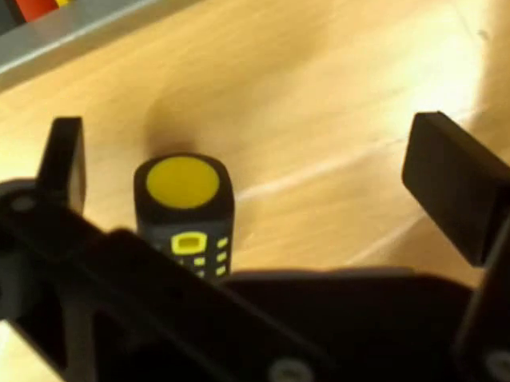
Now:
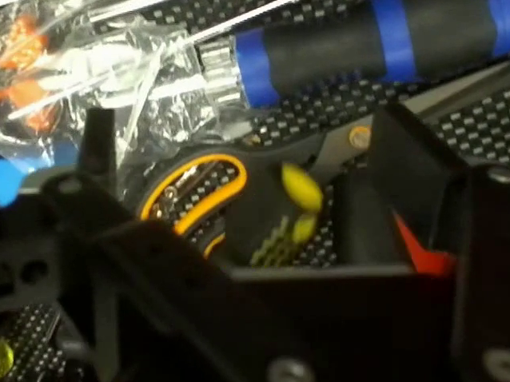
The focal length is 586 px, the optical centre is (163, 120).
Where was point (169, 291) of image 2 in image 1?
on the gripper
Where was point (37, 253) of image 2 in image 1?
on the gripper
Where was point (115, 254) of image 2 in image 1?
on the gripper
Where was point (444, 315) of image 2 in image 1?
on the gripper
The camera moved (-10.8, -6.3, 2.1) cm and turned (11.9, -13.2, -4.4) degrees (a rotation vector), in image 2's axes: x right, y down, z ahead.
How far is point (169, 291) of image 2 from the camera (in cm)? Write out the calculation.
Same point in image 1: it moves with the camera, so can't triangulate
Estimated depth ≈ 8.1 cm
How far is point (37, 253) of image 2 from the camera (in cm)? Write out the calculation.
Same point in image 1: it moves with the camera, so can't triangulate
Estimated depth ≈ 10.1 cm
